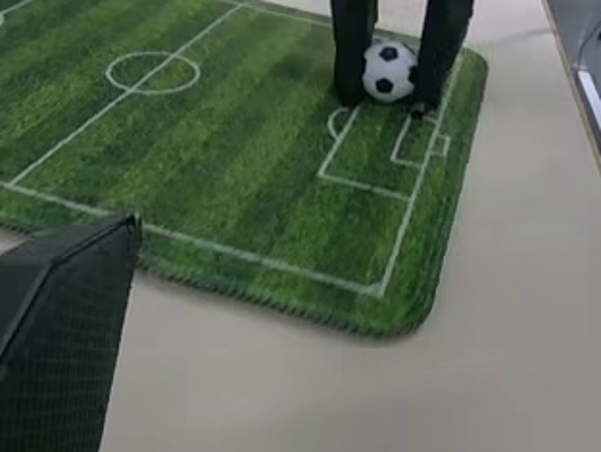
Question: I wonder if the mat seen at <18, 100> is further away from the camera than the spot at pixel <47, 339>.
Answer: yes

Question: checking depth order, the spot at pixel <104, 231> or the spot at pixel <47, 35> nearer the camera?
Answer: spot at pixel <104, 231>

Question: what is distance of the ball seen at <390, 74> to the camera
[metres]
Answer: 0.304

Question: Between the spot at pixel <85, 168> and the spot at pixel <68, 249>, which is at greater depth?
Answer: spot at pixel <85, 168>

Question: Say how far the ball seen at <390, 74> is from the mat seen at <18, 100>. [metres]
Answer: 0.141

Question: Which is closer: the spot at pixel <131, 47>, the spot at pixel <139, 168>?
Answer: spot at pixel <139, 168>

